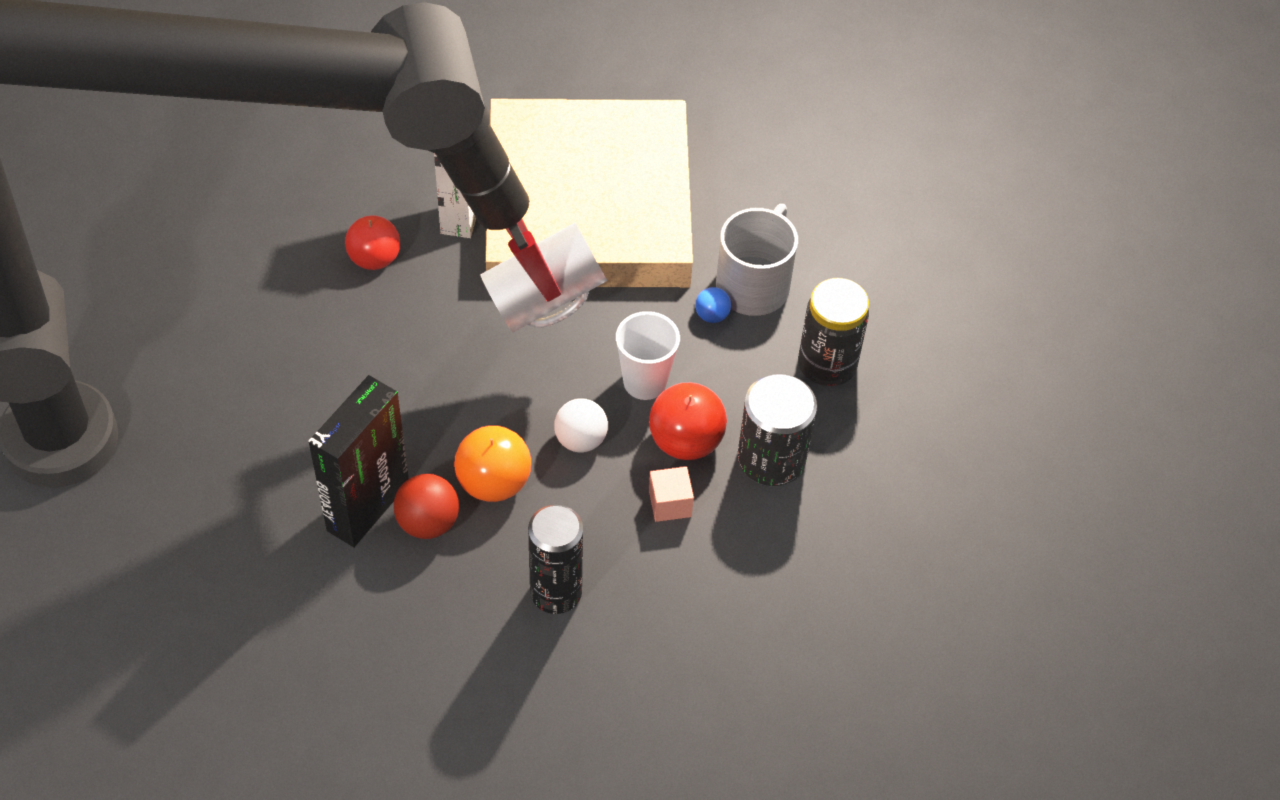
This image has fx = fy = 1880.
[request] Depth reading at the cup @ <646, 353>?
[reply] From the lens, the cup @ <646, 353> is about 2.07 m away.
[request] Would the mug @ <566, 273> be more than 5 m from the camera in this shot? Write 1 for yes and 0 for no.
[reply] 0
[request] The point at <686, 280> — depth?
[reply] The depth at the point at <686, 280> is 2.14 m.
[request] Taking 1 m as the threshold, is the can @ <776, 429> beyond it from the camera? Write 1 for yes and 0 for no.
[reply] 1
